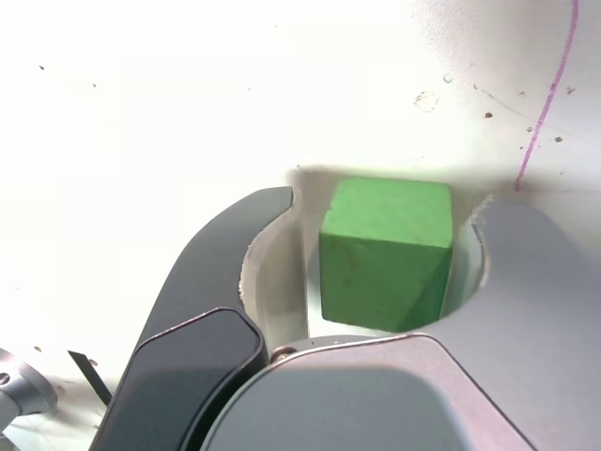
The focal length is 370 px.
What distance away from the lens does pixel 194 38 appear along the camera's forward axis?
0.427 ft

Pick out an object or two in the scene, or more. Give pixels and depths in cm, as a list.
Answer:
- green cube (385, 255): 10.8 cm

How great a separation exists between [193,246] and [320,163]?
0.227ft

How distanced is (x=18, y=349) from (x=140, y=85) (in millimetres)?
335

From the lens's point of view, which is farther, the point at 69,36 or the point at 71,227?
the point at 71,227

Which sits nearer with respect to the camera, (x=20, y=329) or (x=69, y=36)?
(x=69, y=36)

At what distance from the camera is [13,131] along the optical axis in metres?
0.19

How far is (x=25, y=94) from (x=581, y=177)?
230mm

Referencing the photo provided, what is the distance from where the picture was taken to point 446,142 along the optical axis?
124 mm

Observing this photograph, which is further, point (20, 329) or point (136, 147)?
point (20, 329)

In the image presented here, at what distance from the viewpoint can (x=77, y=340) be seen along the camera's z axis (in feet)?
0.98

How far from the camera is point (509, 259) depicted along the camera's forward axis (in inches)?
2.96

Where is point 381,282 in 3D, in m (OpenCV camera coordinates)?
(0.026, 0.017, 0.112)

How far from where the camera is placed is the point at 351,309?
0.12 meters

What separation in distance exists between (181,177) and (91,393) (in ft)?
0.99

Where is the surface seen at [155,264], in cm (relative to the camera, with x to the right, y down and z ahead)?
(-8.3, 2.2, 21.3)

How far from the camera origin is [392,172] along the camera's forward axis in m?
0.14

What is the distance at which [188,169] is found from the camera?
16.5cm
